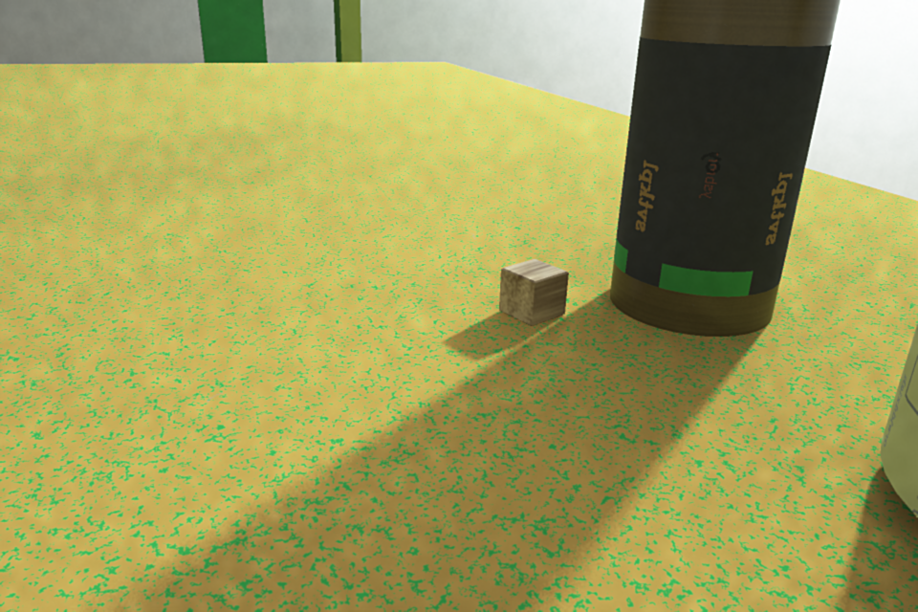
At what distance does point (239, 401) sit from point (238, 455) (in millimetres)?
27

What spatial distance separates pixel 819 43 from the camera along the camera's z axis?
21.4 cm

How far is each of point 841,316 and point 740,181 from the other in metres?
0.08

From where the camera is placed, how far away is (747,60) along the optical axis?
21.0 cm

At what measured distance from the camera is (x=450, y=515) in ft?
0.52

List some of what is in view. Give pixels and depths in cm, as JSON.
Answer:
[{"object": "cube", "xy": [533, 292], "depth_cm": 24.5}]

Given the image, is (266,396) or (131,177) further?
(131,177)

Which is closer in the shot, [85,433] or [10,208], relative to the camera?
[85,433]

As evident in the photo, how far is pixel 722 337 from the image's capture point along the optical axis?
9.67 inches

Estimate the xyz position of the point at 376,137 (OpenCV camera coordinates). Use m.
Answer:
(-0.066, -0.135, 0.571)

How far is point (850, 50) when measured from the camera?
7.207 ft

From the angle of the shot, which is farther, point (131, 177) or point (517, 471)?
point (131, 177)

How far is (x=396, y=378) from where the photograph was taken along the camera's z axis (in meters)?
0.21

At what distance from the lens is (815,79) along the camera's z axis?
0.717 ft

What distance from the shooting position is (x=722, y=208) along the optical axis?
22.8 centimetres

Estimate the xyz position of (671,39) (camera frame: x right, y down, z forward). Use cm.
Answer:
(6.5, -8.2, 22.0)

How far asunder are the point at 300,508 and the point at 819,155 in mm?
2543

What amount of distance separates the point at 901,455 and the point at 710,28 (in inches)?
5.05
